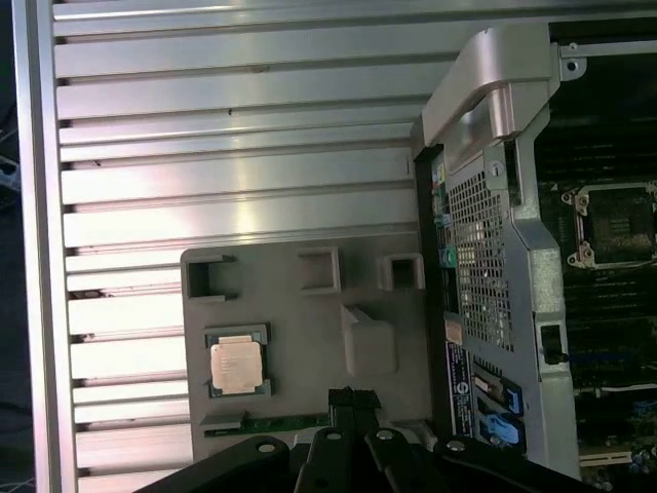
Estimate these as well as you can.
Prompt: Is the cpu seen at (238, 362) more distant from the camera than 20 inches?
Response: no

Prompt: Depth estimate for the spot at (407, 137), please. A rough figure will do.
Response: roughly 38 centimeters

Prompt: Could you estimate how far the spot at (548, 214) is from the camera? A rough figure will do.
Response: roughly 36 centimeters

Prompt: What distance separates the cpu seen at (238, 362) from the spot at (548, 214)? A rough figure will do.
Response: roughly 30 centimeters

